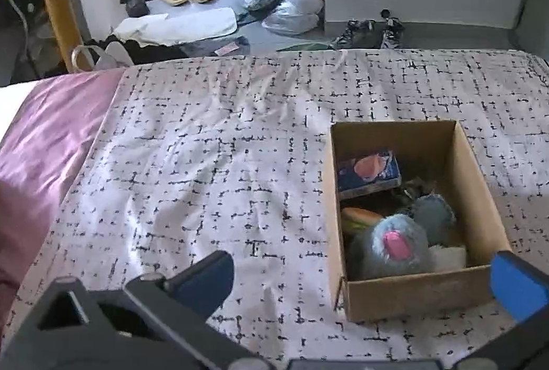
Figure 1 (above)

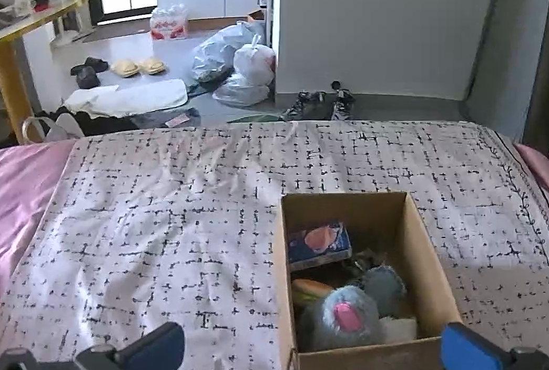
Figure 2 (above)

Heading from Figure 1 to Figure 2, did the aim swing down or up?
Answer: Up.
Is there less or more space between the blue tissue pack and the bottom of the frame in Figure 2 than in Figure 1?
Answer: Less.
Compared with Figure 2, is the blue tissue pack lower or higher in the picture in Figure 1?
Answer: Higher.
